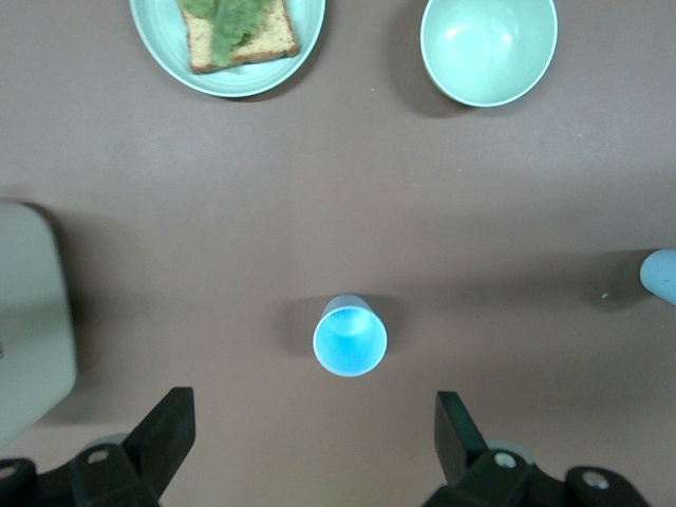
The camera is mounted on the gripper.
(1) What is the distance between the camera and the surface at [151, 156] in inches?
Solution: roughly 18.4 inches
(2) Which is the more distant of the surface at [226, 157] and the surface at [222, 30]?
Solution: the surface at [226, 157]
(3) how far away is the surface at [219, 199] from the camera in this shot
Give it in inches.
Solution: roughly 18.9 inches
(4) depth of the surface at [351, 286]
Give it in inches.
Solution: roughly 19.8 inches
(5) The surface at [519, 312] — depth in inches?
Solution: roughly 20.2 inches
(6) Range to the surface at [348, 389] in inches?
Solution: roughly 20.8 inches
